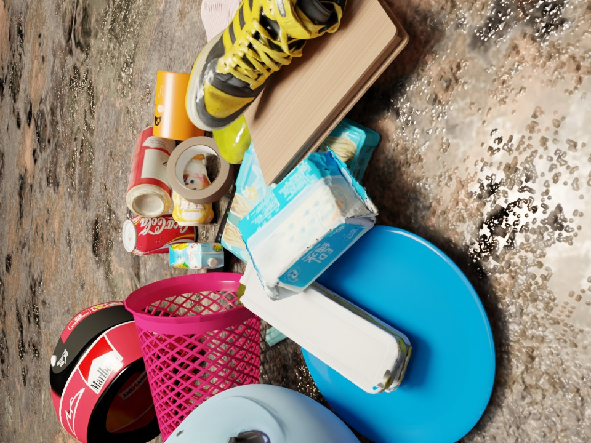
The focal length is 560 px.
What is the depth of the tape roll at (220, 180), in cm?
80.9
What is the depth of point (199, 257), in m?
0.819
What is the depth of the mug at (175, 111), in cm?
87.4
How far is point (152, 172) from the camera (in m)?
0.869
